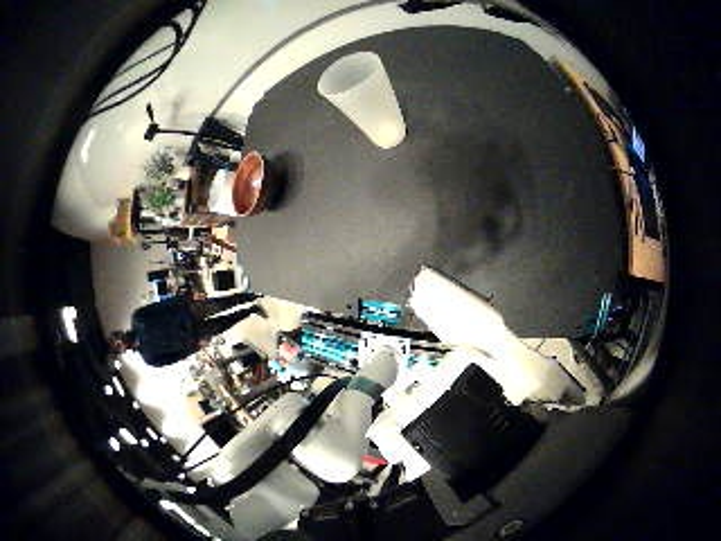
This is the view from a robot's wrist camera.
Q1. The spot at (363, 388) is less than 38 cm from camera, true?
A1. Yep.

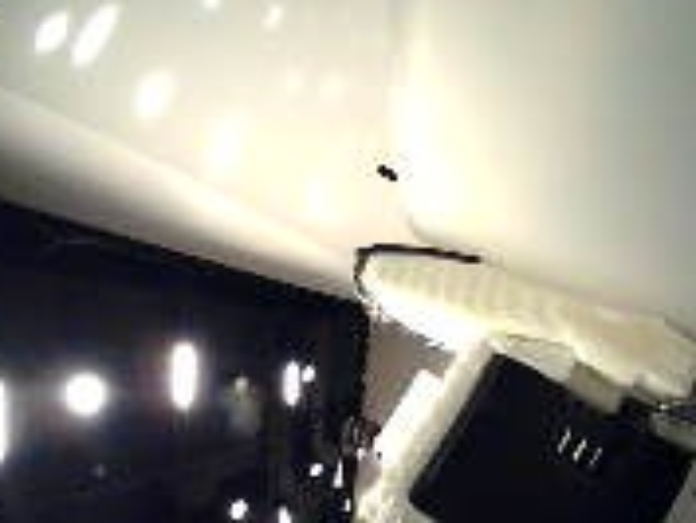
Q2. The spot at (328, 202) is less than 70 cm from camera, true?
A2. Nope.

